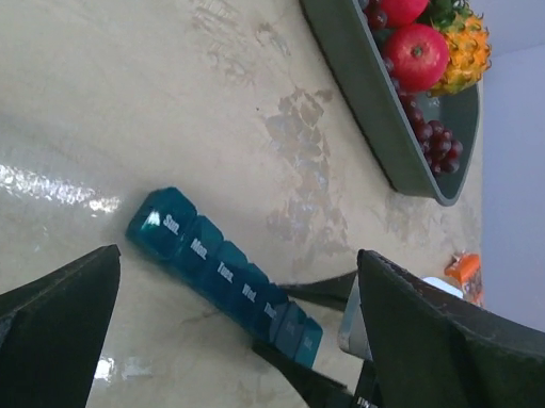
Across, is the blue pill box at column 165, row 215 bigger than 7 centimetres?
No.

